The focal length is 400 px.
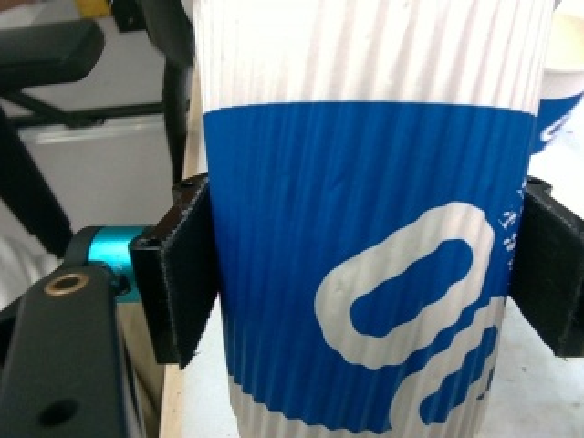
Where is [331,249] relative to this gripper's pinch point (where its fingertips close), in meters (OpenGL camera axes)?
(-0.011, 0.001, 0.043)

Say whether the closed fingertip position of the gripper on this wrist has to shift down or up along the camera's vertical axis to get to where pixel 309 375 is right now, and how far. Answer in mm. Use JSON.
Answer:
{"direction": "down", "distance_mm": 24}

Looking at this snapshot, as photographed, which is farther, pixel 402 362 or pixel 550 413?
pixel 550 413

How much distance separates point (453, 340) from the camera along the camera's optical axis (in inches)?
2.85

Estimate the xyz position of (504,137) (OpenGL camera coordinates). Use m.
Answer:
(0.037, 0.014, -0.066)

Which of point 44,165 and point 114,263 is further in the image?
point 44,165

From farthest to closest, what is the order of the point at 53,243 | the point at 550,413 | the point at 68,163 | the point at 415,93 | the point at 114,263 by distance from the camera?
1. the point at 68,163
2. the point at 53,243
3. the point at 550,413
4. the point at 114,263
5. the point at 415,93

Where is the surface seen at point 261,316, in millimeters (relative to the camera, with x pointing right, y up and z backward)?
(-6, -19, -78)

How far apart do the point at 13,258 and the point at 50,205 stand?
18.4 cm

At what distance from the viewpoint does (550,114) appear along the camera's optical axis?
24.0 centimetres

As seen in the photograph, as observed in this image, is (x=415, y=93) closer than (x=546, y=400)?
Yes

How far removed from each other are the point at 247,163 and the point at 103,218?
1.26 meters

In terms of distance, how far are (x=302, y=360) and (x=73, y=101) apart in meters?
1.90

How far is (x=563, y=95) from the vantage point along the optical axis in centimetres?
22.8

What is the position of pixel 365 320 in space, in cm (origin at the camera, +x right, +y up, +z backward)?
(1.3, -1.8, -7.0)

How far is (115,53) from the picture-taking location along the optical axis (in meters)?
1.93

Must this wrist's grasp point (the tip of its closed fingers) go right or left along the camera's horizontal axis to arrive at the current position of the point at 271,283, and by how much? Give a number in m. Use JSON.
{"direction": "left", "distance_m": 0.022}

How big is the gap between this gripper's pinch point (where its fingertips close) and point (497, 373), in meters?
0.15

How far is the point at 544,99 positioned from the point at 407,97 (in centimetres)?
22.5

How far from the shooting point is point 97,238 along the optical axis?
0.09 m

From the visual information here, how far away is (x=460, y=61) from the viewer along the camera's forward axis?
0.06 metres

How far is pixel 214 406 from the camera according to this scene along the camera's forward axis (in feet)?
0.69

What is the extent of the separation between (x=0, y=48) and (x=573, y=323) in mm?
471

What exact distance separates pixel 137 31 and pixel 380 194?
2352 millimetres

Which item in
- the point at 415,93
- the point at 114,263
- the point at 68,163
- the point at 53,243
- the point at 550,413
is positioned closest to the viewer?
the point at 415,93

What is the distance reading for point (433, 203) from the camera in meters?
0.07

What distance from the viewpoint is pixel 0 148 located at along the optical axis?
1.426 feet
